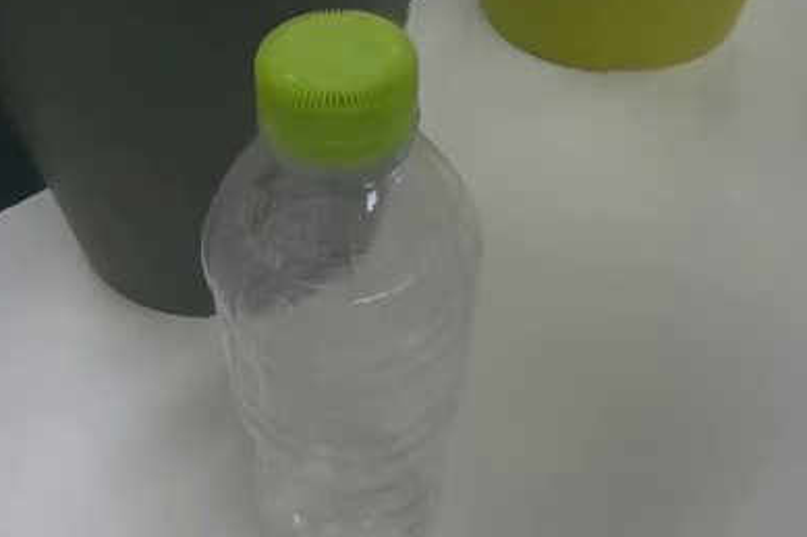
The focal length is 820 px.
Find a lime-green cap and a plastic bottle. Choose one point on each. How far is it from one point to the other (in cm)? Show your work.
Lime-green cap: pixel (318, 88), depth ≈ 14.1 cm
Plastic bottle: pixel (341, 272), depth ≈ 17.0 cm
Gap across the image ≈ 3.0 cm
Depth gap = 17.0 − 14.1 = 2.9 cm
Distance = √(gap across the image² + depth gap²) = √(3.0² + 2.9²) = 4.2 cm
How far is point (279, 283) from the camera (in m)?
0.174
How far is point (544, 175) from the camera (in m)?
0.424
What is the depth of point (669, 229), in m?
0.396
